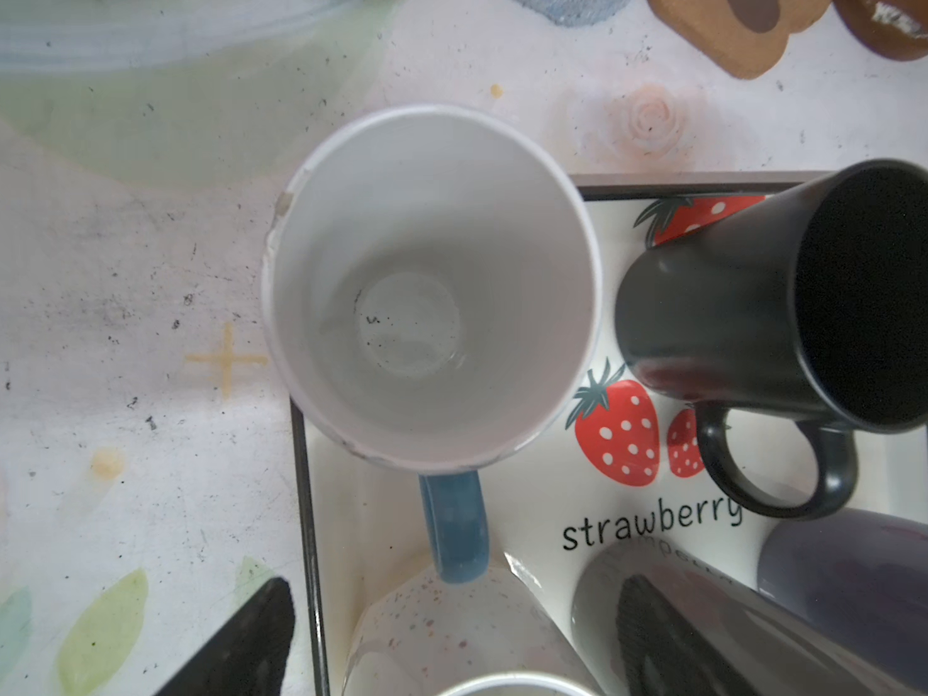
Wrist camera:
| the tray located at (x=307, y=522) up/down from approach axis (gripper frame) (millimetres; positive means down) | 58 |
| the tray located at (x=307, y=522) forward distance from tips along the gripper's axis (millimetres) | 80 |
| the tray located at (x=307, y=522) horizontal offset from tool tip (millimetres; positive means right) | -66 |
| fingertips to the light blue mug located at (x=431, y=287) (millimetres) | 136 |
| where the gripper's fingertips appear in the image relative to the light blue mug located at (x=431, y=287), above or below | below |
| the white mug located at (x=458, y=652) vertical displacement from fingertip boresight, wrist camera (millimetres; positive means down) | 38 |
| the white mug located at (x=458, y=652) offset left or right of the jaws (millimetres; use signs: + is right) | 1 |
